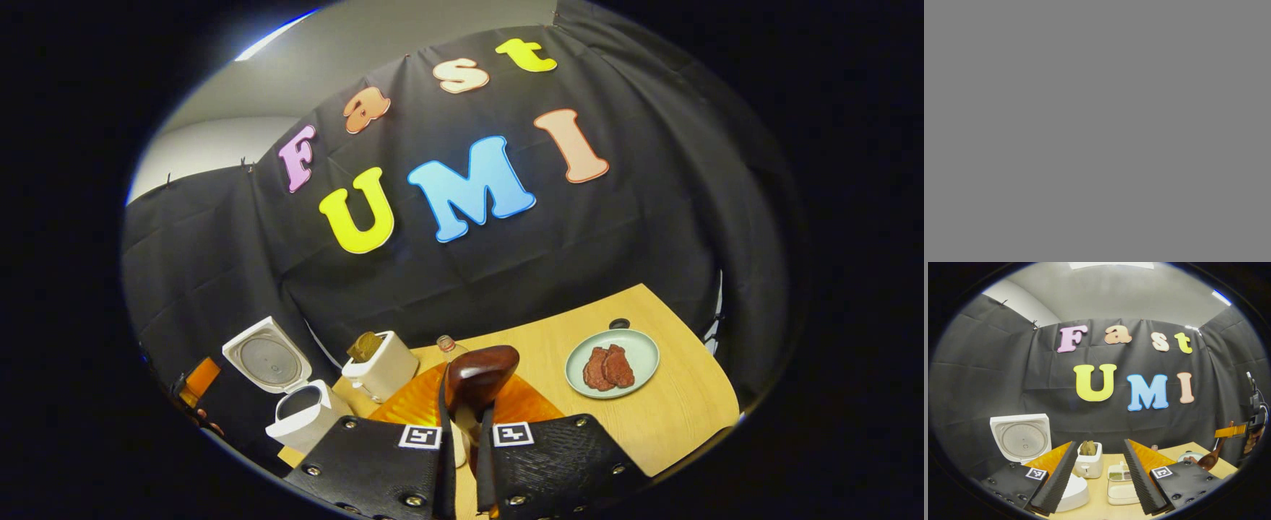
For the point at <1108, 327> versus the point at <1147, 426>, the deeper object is the point at <1108, 327>.
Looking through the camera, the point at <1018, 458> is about 12.2 in away.
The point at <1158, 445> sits 32.5 in from the camera.
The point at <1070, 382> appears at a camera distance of 37.8 in.
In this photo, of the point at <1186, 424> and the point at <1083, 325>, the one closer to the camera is the point at <1186, 424>.
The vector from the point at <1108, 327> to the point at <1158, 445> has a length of 54.3 in.
